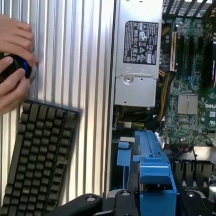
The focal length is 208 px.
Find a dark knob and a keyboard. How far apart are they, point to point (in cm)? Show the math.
Dark knob: pixel (18, 65), depth ≈ 43.6 cm
Keyboard: pixel (38, 161), depth ≈ 46.3 cm
Difference across the image ≈ 21.1 cm
Depth difference = 46.3 - 43.6 = 2.7 cm
Total distance = √(difference across the image² + depth difference²) = √(21.1² + 2.7²) = 21.3 cm
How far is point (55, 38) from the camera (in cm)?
48.5
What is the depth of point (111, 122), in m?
0.318
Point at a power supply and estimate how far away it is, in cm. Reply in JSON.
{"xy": [136, 50], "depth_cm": 31.6}
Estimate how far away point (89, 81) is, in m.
0.489
